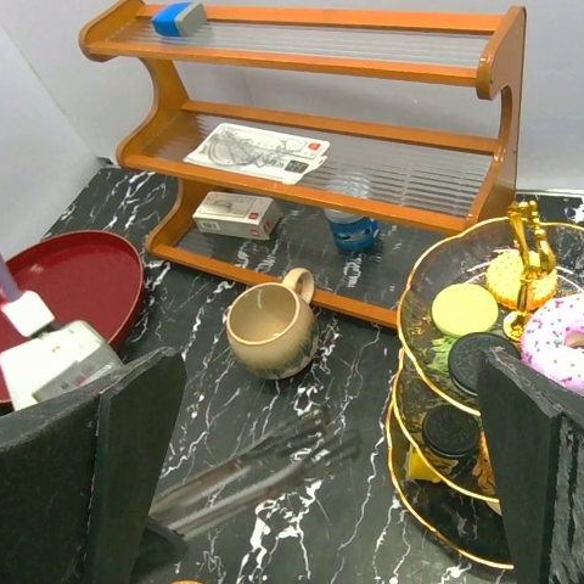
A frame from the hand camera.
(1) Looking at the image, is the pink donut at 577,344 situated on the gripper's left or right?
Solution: Right.
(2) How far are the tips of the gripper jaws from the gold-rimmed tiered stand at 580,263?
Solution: Approx. 25.9 cm.
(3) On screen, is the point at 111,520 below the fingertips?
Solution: Yes.
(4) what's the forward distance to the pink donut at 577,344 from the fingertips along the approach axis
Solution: Approx. 9.0 cm.
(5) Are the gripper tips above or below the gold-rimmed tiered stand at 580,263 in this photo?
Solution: Below.
